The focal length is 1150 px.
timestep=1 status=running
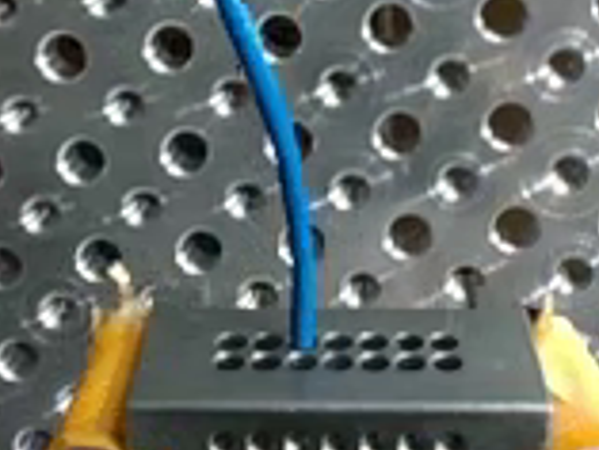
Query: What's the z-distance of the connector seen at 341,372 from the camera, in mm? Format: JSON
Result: {"result_mm": 116}
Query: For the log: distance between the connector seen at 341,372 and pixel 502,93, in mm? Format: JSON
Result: {"result_mm": 102}
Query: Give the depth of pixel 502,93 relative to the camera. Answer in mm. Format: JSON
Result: {"result_mm": 205}
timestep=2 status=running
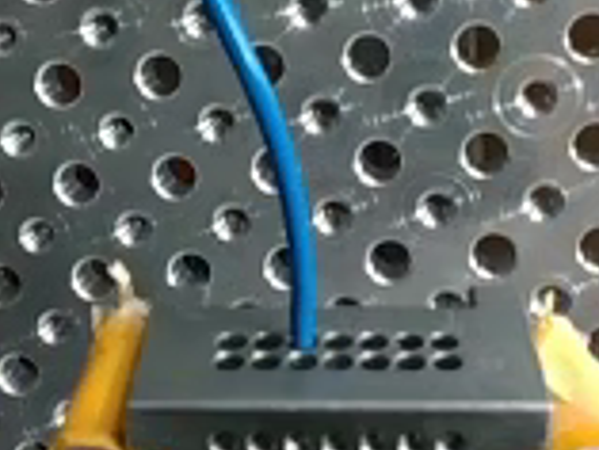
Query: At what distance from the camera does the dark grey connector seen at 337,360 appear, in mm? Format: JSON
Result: {"result_mm": 121}
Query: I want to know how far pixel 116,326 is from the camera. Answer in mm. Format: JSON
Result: {"result_mm": 133}
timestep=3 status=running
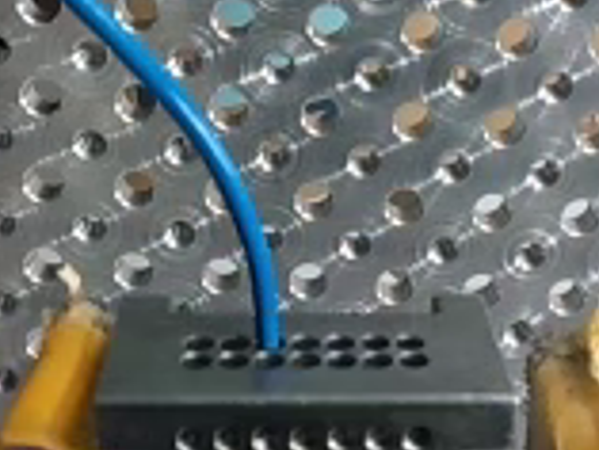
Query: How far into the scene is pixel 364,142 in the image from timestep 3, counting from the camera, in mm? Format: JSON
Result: {"result_mm": 284}
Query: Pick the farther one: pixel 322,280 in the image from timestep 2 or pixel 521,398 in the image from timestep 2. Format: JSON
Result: {"result": "pixel 322,280 in the image from timestep 2"}
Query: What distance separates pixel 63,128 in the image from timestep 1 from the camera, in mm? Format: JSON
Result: {"result_mm": 215}
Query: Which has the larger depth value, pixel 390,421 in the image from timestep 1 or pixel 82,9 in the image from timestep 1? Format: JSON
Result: {"result": "pixel 82,9 in the image from timestep 1"}
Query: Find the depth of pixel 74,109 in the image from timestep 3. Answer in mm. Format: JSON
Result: {"result_mm": 281}
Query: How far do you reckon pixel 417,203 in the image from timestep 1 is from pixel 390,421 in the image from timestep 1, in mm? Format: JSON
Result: {"result_mm": 106}
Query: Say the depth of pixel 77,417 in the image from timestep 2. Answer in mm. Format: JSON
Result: {"result_mm": 119}
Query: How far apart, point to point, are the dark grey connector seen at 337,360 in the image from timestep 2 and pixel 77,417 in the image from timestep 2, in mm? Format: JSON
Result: {"result_mm": 27}
